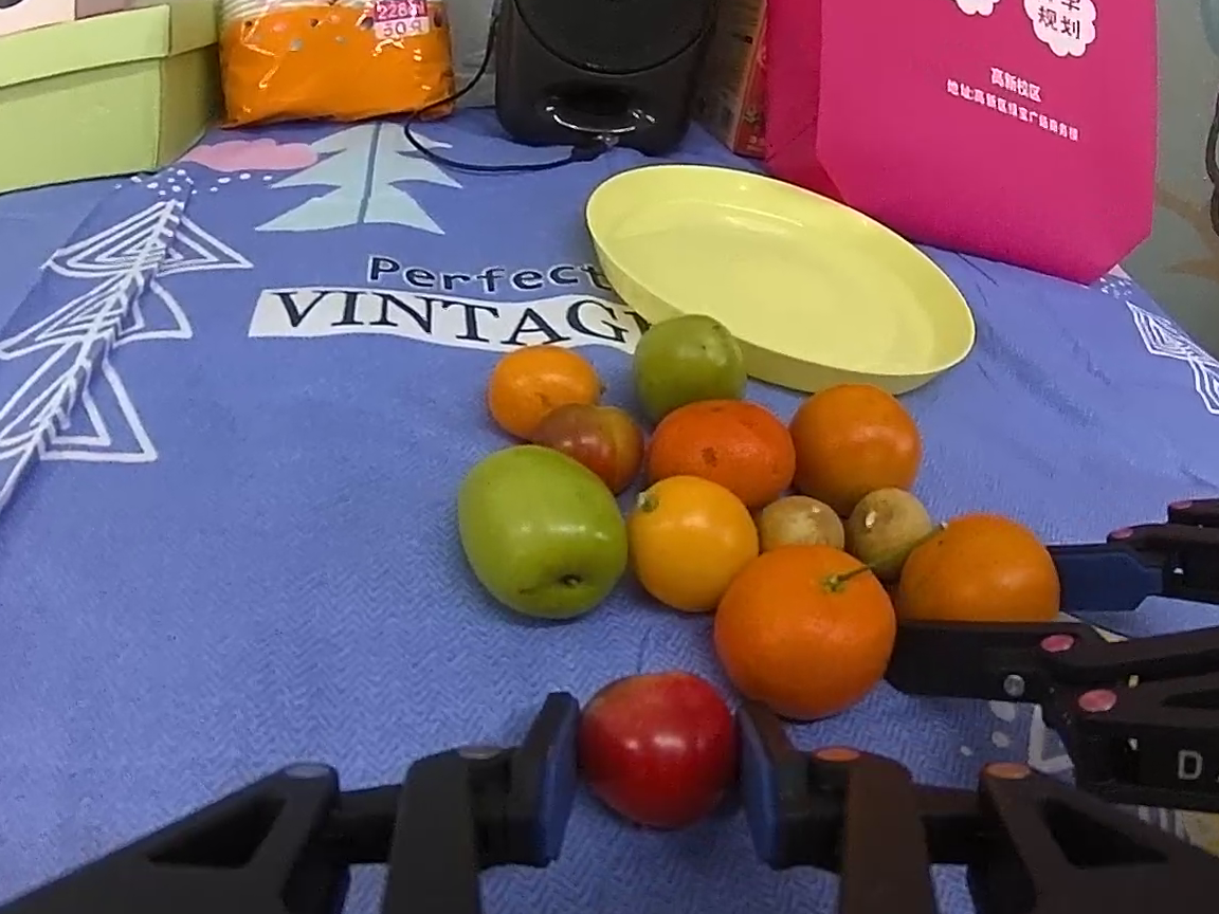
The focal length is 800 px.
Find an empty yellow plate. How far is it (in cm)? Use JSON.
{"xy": [839, 273], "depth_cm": 38.6}
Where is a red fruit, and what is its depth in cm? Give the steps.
Pixel: (657, 748)
Edges: (651, 674), (668, 830)
Size in the image = sqrt((668 - 651)^2 + (830 - 674)^2) = 157 px
Real size: about 3.0 cm
Distance = focal length * real size / size in the image = 800 * 3.0 / 157 = 15.3 cm
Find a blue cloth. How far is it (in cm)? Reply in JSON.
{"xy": [205, 518], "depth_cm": 18.9}
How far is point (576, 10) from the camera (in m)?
0.379
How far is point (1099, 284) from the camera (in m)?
0.496
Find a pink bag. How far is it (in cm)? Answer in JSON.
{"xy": [958, 32], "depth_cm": 38.2}
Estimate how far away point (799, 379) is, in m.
0.285
